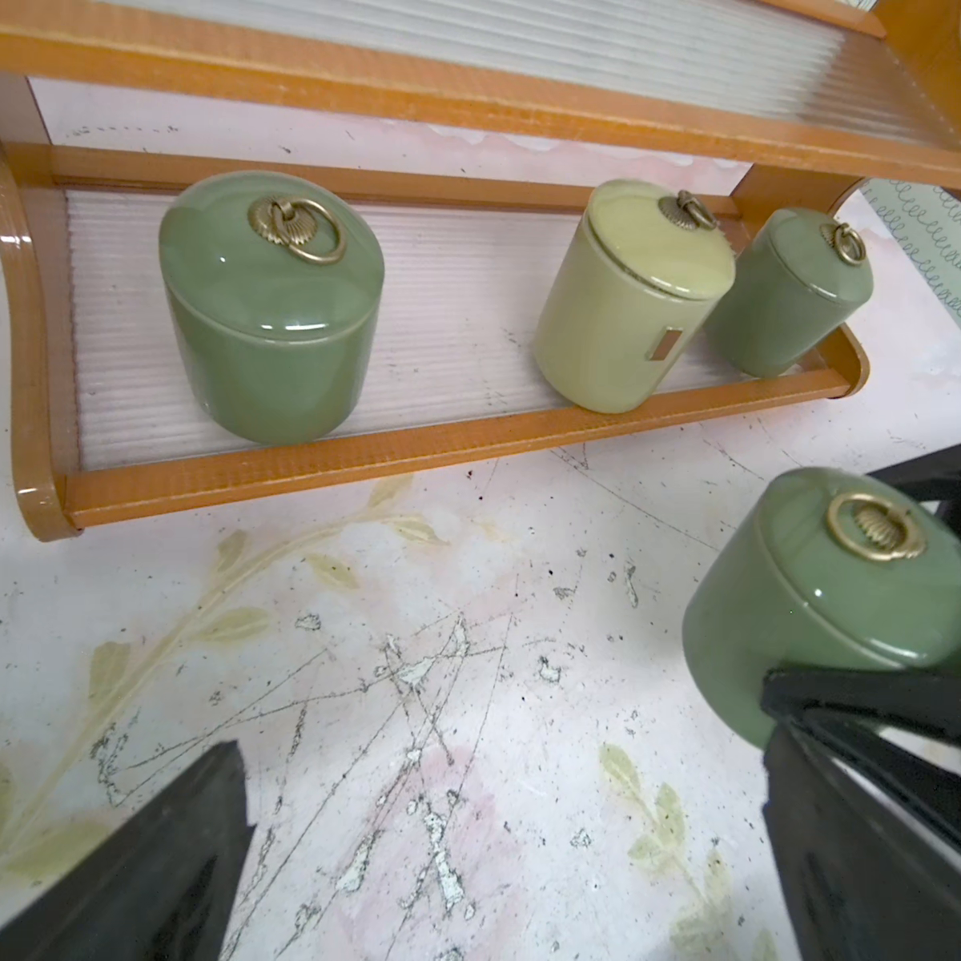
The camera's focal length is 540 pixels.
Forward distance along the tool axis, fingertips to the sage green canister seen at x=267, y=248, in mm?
Approximately 127 millimetres.
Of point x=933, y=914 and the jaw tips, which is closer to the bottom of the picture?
Point x=933, y=914.
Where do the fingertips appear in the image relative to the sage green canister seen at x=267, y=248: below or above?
Below.
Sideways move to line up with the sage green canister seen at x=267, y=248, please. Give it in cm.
Left: 8.0 centimetres.
